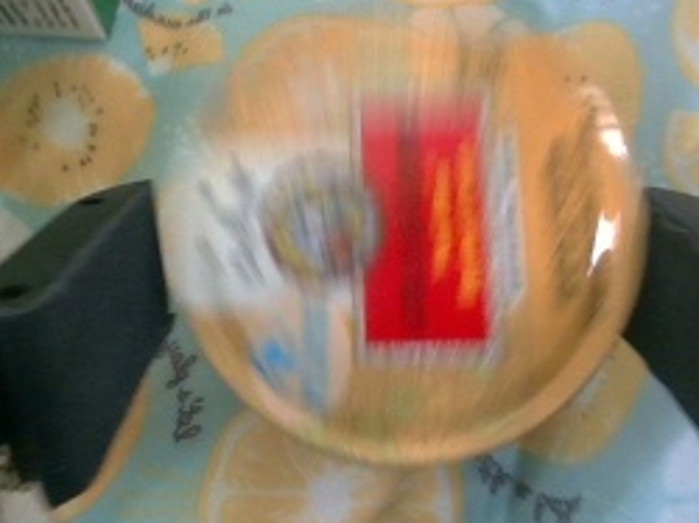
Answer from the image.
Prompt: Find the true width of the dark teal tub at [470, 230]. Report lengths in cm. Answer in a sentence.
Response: The camera can't see the dark teal tub from here.

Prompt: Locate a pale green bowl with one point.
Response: I can't find the pale green bowl in this picture.

